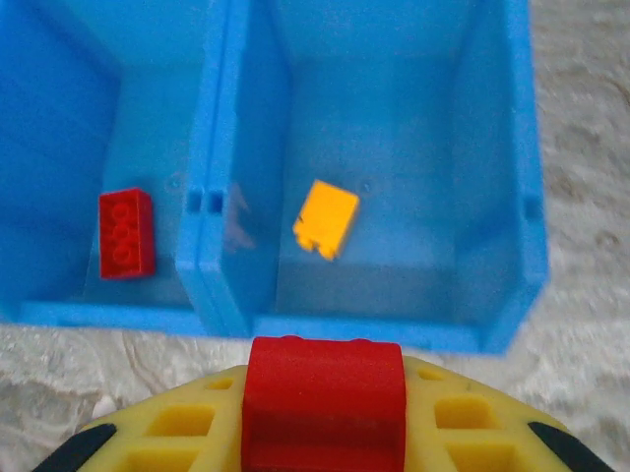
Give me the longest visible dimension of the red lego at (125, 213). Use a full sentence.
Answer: The longest measurement of the red lego at (125, 213) is around 6.6 centimetres.
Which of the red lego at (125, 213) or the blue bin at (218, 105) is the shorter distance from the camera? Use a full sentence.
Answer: When the red lego at (125, 213) and the blue bin at (218, 105) are compared by distance to the camera, the closer is the blue bin.
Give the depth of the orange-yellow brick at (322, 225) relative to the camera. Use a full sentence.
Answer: The distance from the camera to the orange-yellow brick at (322, 225) is 25.2 centimetres.
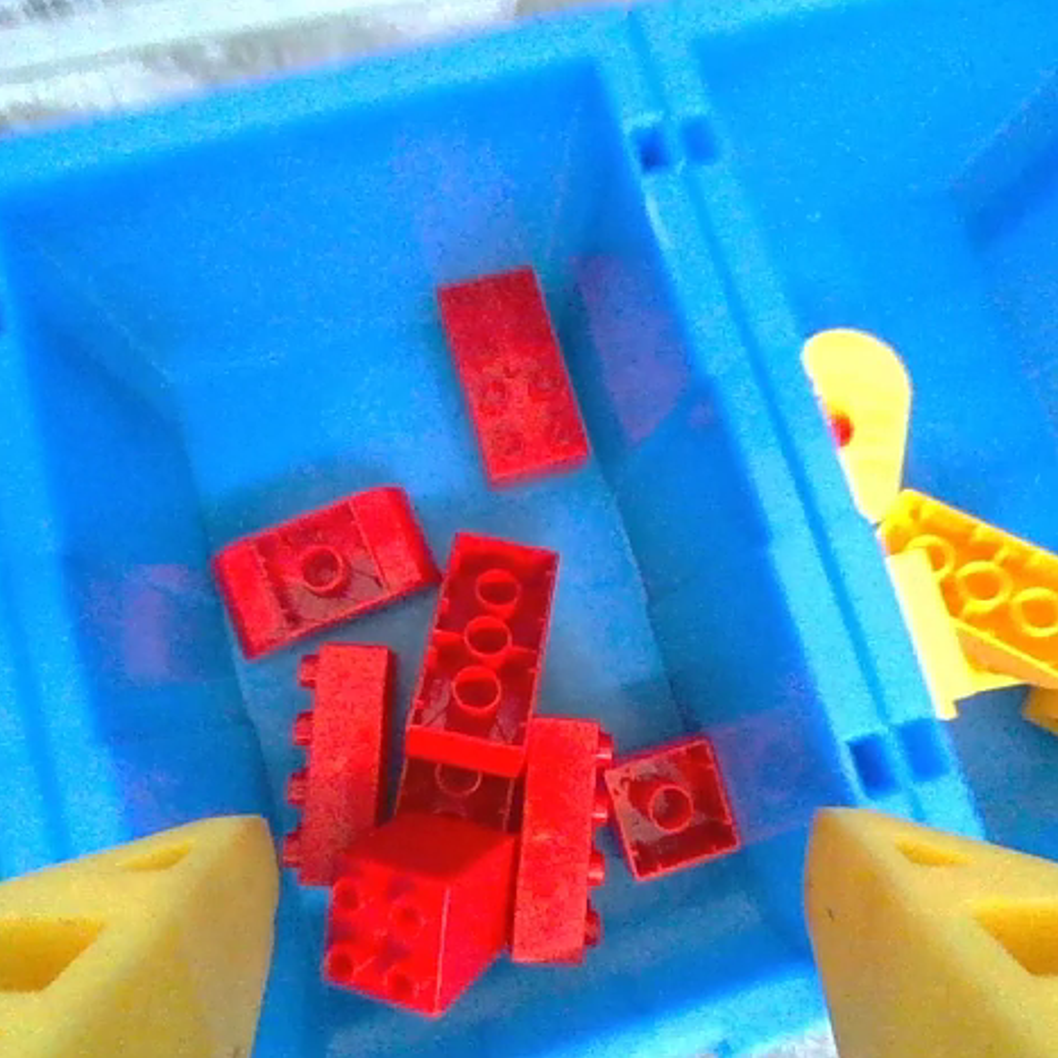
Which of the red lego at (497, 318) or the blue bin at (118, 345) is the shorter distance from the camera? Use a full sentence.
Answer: When the red lego at (497, 318) and the blue bin at (118, 345) are compared by distance to the camera, the closer is the blue bin.
